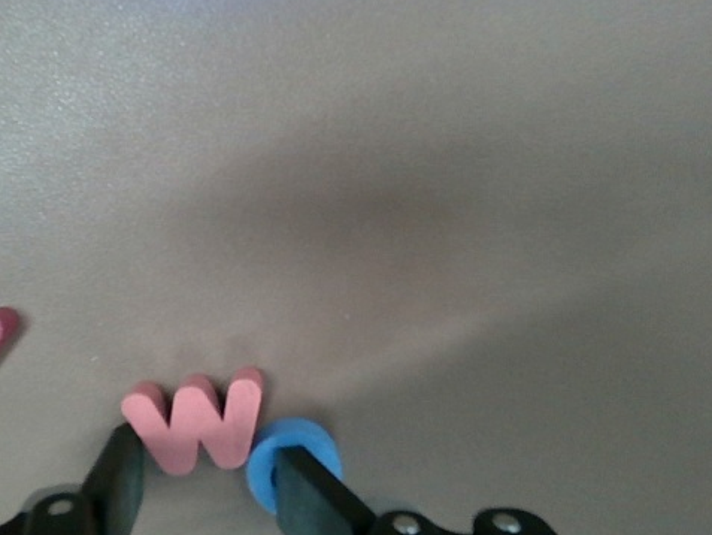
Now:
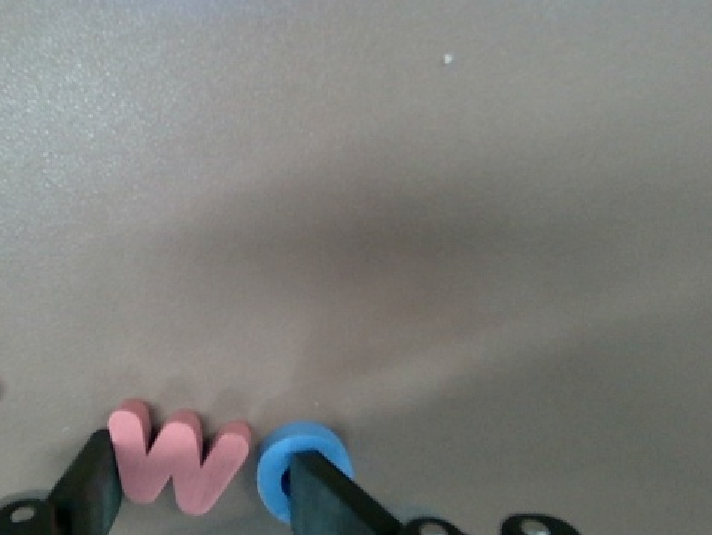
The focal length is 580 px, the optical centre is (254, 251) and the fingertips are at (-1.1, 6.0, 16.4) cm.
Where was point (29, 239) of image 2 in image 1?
[44, 189]
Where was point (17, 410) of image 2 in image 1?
[44, 342]
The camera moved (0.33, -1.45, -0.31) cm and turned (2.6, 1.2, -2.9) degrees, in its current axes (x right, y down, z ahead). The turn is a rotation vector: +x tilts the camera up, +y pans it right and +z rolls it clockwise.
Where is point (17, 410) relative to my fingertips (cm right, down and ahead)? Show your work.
Match in image 1: (44, 342)
Lens distortion: small
With the camera's turn undone = (44, 342) rotated by (-2.6, -1.2, 2.9) degrees = (23, 359)
Disparity in y = 359 - 410 = -51 px
Pixels from centre = 359 - 251 = 108 px
Depth = (focal length * move down - pixels from centre * move ahead) / disparity = (580 * (-1.45) - 108 * (-0.31)) / (-51) = (-841 - (-33.48)) / (-51) = -807.52 / (-51) = 15.8 cm
Right of the camera = (x - centre x) * depth / focal length = (17 - 254) * 15.8 / 580 = -6.5 cm
Down from the camera = (y - centre y) * depth / focal length = (410 - 251) * 15.8 / 580 = 4.3 cm
Offset = (right, down, depth) - fingertips = (-6.5, 4.3, 15.8) - (-1.1, 6.0, 16.4) = (-5.4, -1.7, -0.6) cm
If I closed now, would that point be between the fingertips? no
